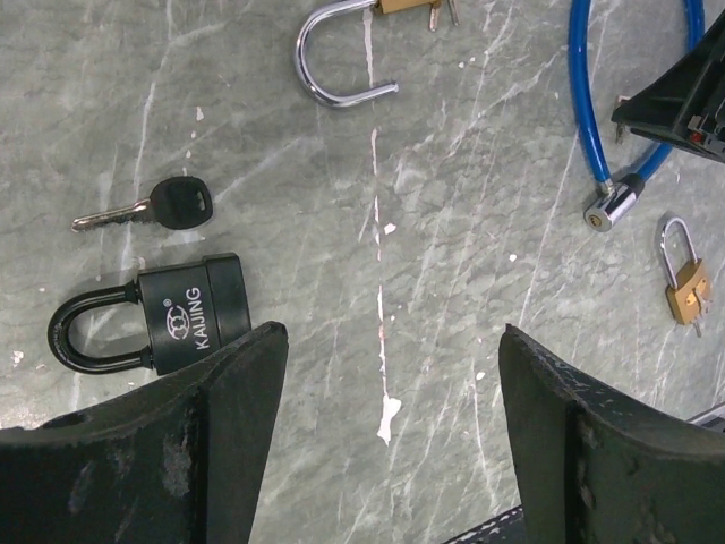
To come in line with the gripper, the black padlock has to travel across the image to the right.
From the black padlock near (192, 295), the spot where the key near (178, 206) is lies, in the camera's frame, 1.1 cm to the left, 4.5 cm up and 0.9 cm forward.
